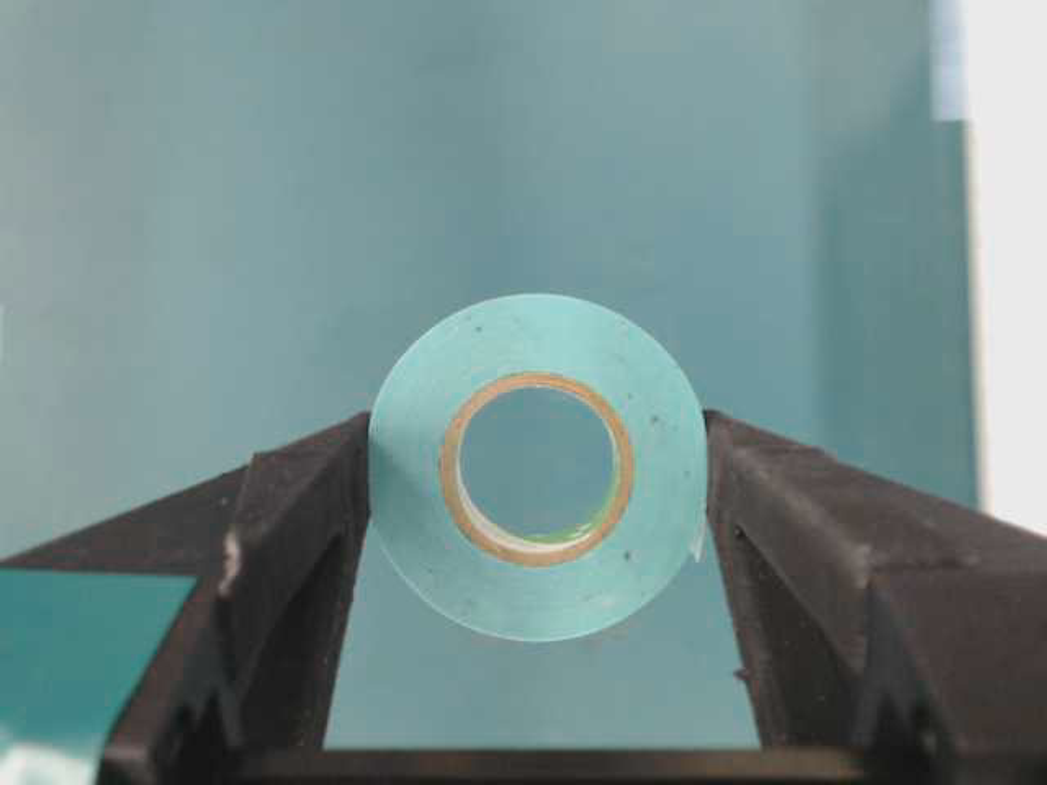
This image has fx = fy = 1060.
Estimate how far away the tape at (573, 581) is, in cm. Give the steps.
Physical size ≈ 5.4 cm
Opposite edges: (538, 295), (538, 640)
Size in pixels = 640 - 295 = 345 px
Distance = focal length · physical size / size in pixels = 1060 · 5.4 / 345 = 16.6 cm
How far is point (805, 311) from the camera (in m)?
0.344
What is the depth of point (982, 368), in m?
0.338
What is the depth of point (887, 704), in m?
0.093
